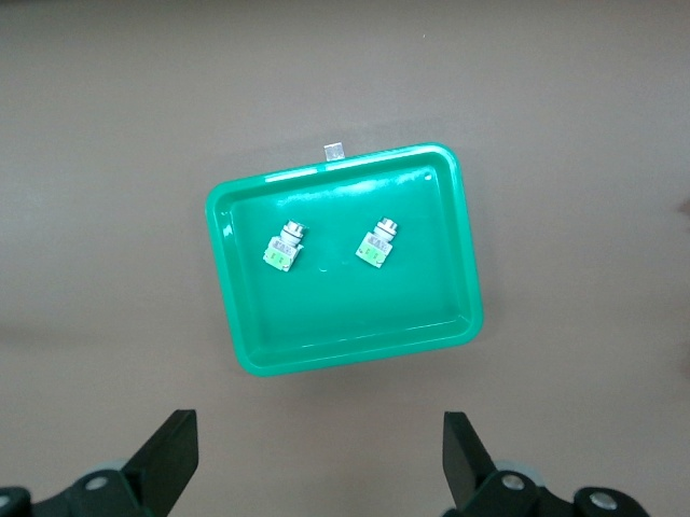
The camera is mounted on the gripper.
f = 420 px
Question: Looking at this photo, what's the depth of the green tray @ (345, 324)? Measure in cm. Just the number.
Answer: 57.9

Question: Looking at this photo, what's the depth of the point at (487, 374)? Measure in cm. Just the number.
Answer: 57.7

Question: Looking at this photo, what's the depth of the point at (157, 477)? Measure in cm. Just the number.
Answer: 11.9

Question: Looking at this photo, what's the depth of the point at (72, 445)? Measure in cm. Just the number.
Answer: 61.3

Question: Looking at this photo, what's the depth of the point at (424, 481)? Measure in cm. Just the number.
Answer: 59.6

